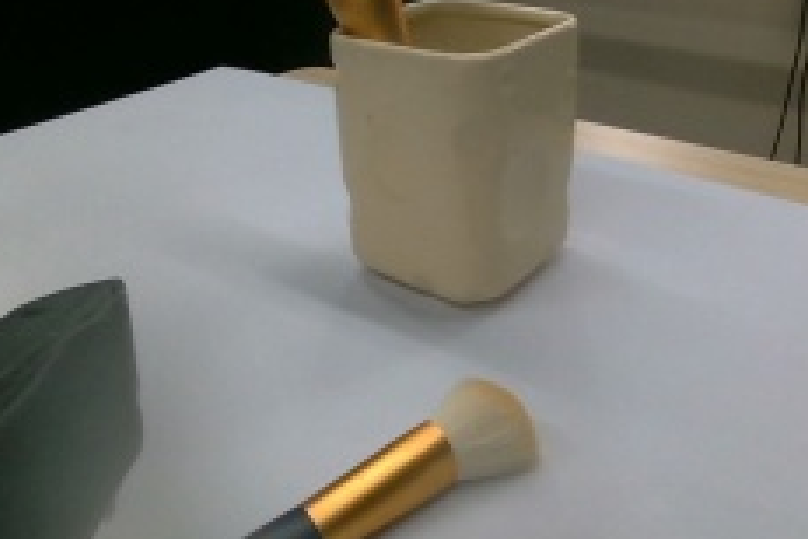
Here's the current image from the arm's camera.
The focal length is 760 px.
Pulling a blind down over this picture from the top, which disappears first: the cup or the gold ferrule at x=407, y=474?
the cup

Which is nearer to bumping into the bottom border of the picture: the cup or the gold ferrule?
the gold ferrule

